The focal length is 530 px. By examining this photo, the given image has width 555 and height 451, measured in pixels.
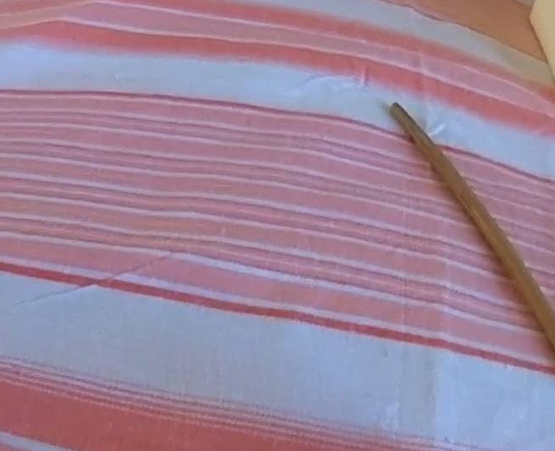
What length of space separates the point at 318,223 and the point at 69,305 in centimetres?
7.1

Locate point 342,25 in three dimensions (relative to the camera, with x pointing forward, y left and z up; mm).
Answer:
(227, -31, 91)

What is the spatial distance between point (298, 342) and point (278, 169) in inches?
2.31

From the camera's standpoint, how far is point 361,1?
24.6 centimetres

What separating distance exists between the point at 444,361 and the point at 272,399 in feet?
0.150

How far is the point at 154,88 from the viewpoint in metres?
0.183

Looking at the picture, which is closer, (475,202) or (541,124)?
(475,202)

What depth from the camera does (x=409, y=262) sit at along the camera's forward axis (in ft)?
0.476

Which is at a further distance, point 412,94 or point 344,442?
point 412,94

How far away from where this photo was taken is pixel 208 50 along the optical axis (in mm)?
201

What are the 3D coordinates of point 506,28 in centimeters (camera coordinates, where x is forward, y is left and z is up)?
(26.2, -12.8, 11.5)

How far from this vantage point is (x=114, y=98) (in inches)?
7.02

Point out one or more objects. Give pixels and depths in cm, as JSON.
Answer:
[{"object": "striped cloth", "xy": [132, 252], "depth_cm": 13.6}]

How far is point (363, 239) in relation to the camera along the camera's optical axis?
14.8 cm

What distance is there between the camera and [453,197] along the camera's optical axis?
166 mm

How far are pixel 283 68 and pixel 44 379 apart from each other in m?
0.142

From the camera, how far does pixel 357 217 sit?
0.153 meters

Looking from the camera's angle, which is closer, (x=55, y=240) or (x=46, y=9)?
(x=55, y=240)
